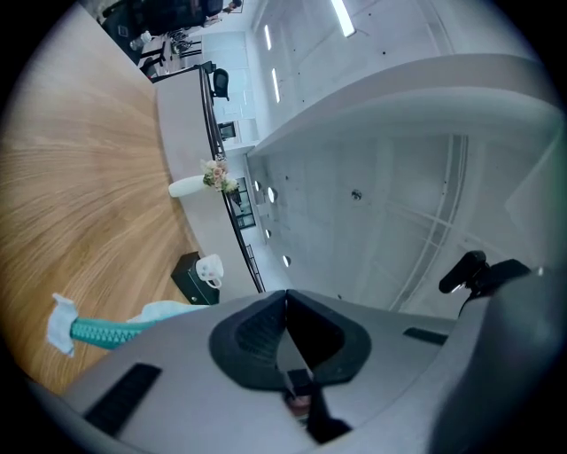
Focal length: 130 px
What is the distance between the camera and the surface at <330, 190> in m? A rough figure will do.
About 3.4 m
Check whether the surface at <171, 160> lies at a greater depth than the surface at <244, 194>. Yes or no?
No
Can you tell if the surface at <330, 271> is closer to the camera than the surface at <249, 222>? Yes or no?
Yes
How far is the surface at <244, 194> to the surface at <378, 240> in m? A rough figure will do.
About 6.0 m
